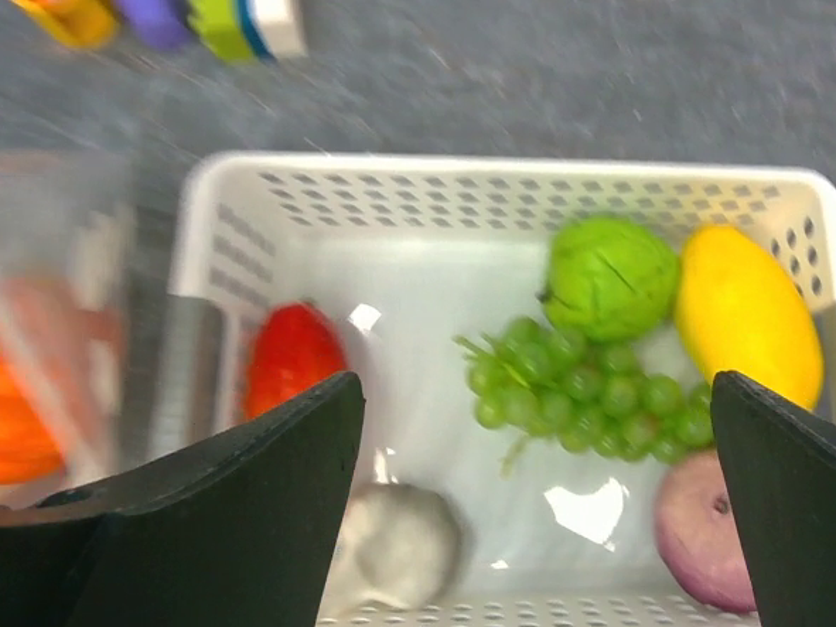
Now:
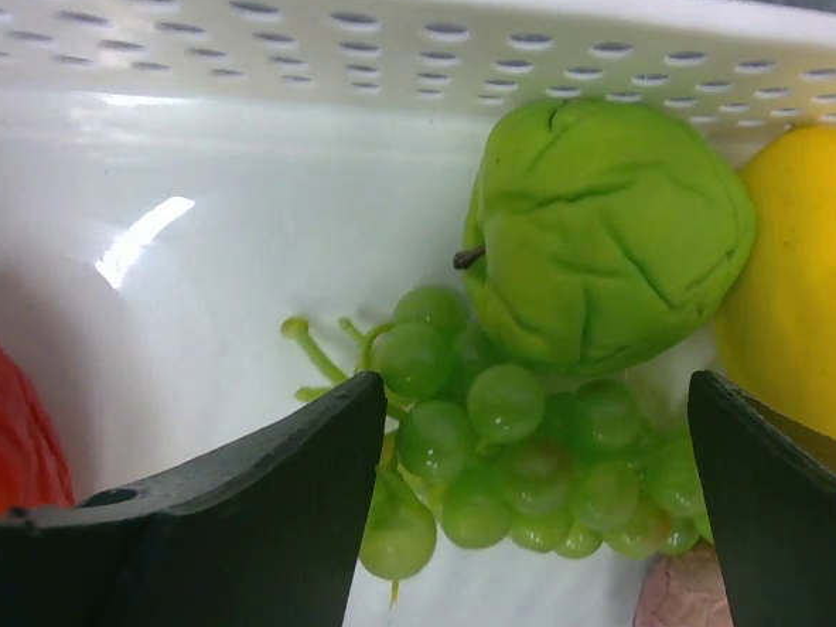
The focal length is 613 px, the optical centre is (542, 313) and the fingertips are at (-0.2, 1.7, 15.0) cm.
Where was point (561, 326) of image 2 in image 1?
[584, 302]
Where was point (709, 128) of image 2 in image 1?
[662, 231]
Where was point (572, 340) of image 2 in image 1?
[589, 308]
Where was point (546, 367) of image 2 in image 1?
[581, 327]
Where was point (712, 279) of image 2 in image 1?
[652, 281]
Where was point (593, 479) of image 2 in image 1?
[612, 384]
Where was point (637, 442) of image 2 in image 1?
[633, 370]
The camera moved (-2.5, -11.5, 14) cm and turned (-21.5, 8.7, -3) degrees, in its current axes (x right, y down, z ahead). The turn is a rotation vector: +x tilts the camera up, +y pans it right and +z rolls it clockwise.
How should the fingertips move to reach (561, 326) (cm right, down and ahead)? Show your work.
Match in image 1: (584, 302)
Lens distortion: small
Without the rotation = (584, 302) rotated by (21.5, -8.7, 3) degrees = (496, 58)
Shift in y = 58 - 326 = -268 px
Pixels from centre = 58 - 313 = -255 px
Depth = (focal length * move down - pixels from centre * move ahead) / shift = (613 * (-11.5) - (-255) * 14) / (-268) = (-7049.5 - (-3570)) / (-268) = -3479.5 / (-268) = 13.0 cm
Right of the camera = (x - centre x) * depth / focal length = (561 - 542) * 13.0 / 613 = 0.4 cm
Down from the camera = (y - centre y) * depth / focal length = (326 - 313) * 13.0 / 613 = 0.3 cm
Offset = (right, down, depth) - fingertips = (0.4, 0.3, 13.0) - (-0.2, 1.7, 15.0) = (0.6, -1.4, -2.0) cm
Between the fingers? no
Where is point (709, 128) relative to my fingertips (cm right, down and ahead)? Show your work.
Match in image 1: (662, 231)
Lens distortion: small
Without the rotation = (662, 231) rotated by (21.5, -8.7, 3) degrees = (587, -19)
Shift in y = -19 - 128 = -147 px
Pixels from centre = -19 - 313 = -332 px
Depth = (focal length * move down - pixels from centre * move ahead) / shift = (613 * (-11.5) - (-332) * 14) / (-147) = (-7049.5 - (-4648)) / (-147) = -2401.5 / (-147) = 16.3 cm
Right of the camera = (x - centre x) * depth / focal length = (709 - 542) * 16.3 / 613 = 4.4 cm
Down from the camera = (y - centre y) * depth / focal length = (128 - 313) * 16.3 / 613 = -4.9 cm
Offset = (right, down, depth) - fingertips = (4.4, -4.9, 16.3) - (-0.2, 1.7, 15.0) = (4.6, -6.6, 1.3) cm
Between the fingers? no
